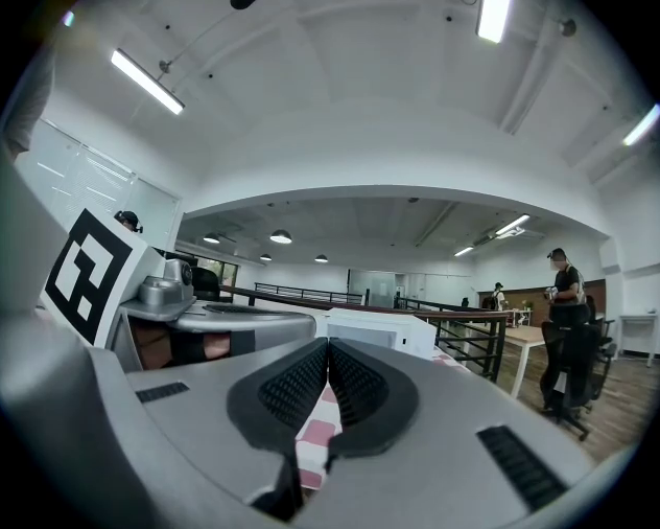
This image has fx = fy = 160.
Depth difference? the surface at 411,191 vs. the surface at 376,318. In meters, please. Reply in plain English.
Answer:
0.76 metres farther.
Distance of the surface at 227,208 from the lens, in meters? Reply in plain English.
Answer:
Around 2.17 metres.
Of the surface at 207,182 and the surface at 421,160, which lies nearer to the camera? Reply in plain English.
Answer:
It's the surface at 421,160.
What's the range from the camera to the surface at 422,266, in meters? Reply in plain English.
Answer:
About 5.58 metres from the camera.
